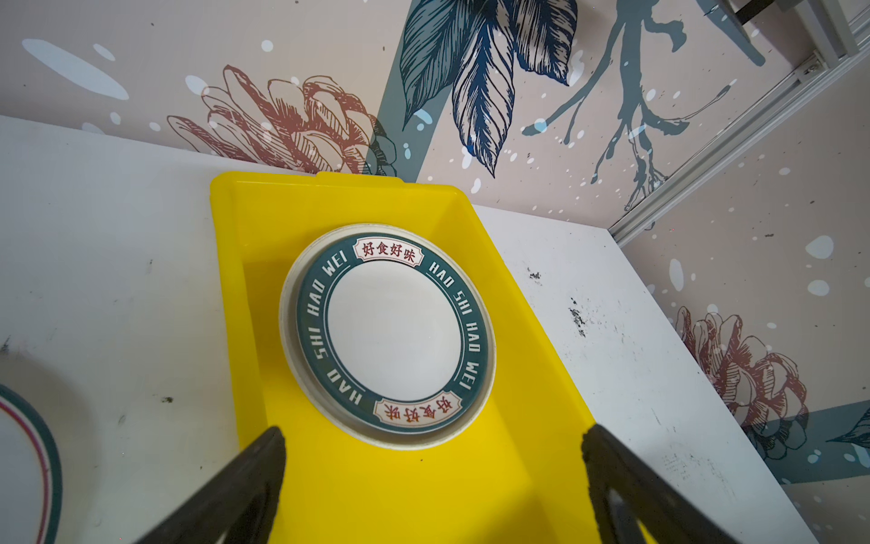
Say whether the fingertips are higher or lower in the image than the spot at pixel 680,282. In the image, the fingertips appear lower than the spot at pixel 680,282.
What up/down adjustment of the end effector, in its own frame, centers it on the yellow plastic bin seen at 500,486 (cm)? In the tool frame, the up-or-down offset from the tool line to the yellow plastic bin seen at 500,486 is 21.2 cm down.
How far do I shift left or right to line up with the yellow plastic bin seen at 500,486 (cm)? Seen from the wrist camera, the yellow plastic bin seen at 500,486 is offset from the fingertips by 6.5 cm right.
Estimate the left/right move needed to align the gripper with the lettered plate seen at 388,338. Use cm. The sideways correction needed to align the end effector with the lettered plate seen at 388,338 is 3.6 cm left.
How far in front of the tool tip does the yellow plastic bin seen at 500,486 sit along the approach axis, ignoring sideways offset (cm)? In the pointing direction, the distance still to close between the jaws and the yellow plastic bin seen at 500,486 is 10.7 cm.
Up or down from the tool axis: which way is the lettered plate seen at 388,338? In the gripper's frame, pointing straight at the lettered plate seen at 388,338 requires the gripper to move down.
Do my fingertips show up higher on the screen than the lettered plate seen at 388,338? No.
